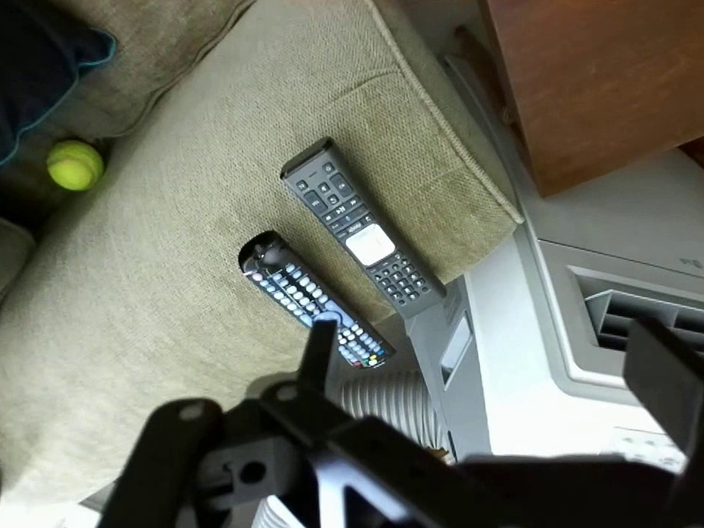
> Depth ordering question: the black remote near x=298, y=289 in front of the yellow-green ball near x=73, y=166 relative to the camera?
Yes
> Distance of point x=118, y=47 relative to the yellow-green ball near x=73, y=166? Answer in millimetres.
~161mm
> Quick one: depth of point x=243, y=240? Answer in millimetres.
~504mm
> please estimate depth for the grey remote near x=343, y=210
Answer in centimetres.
~45cm
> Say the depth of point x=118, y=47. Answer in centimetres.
~64cm
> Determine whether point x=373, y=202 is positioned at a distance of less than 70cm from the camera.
Yes
